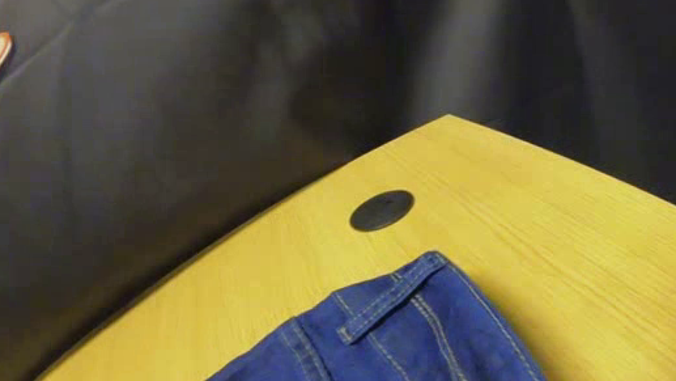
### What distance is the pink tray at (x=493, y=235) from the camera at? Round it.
I don't see any pink tray in this image.

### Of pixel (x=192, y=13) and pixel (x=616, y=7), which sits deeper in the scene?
It's pixel (x=616, y=7).

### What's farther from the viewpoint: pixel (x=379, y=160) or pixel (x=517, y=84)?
I'd go with pixel (x=517, y=84).

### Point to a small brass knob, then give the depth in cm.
No small brass knob in view, so I can't say.

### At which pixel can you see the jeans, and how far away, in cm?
(x=386, y=373), 16 centimetres

